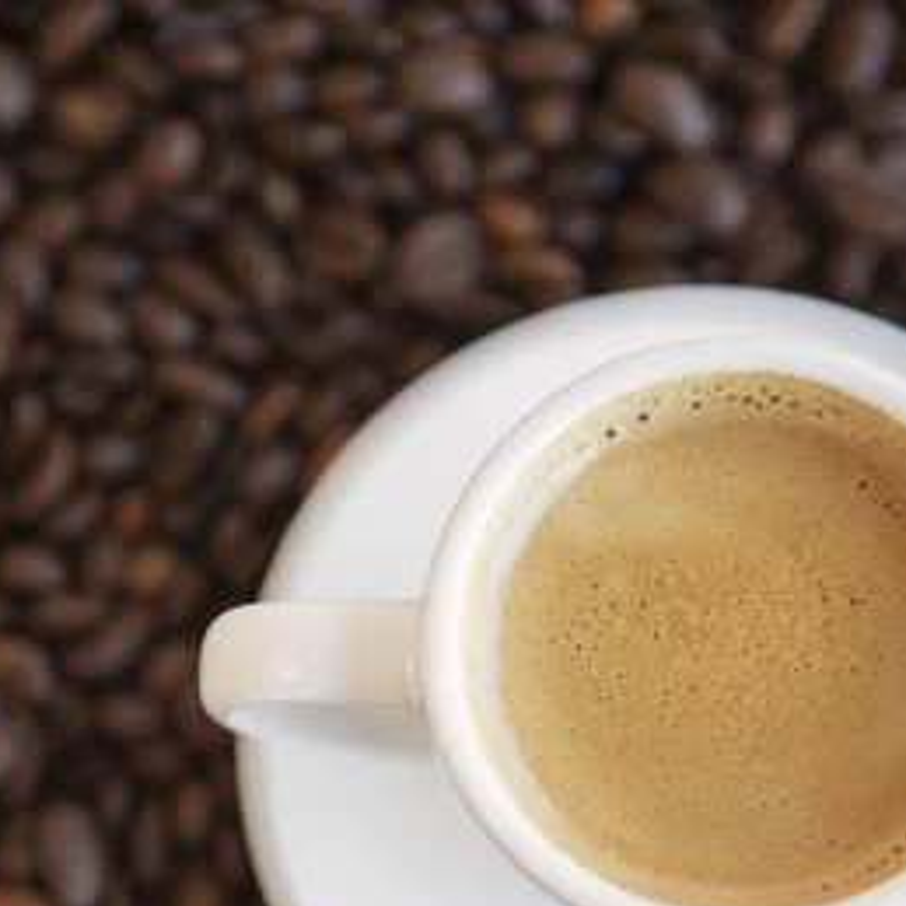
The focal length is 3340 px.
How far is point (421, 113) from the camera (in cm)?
43.4
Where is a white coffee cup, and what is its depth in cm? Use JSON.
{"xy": [466, 610], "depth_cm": 33.9}
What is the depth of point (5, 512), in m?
0.44
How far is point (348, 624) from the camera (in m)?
0.34
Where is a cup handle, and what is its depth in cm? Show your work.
Location: (313, 669)
Edges: (201, 676), (418, 659)
Apparent size = sqrt((418 - 201)^2 + (676 - 659)^2) = 218 px
Physical size: about 2.2 cm
Distance from the camera = focal length * physical size / apparent size = 3340 * 2.2 / 218 = 33.7 cm
